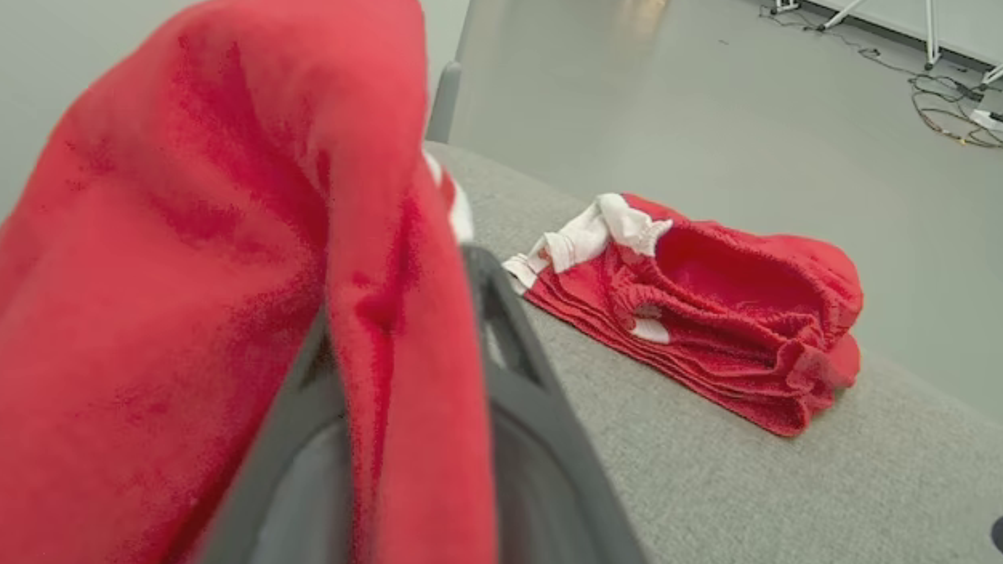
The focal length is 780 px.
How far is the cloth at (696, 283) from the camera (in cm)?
38.4
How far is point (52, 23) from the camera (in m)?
0.596
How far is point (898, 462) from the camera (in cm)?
37.1
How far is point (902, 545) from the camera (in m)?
0.321
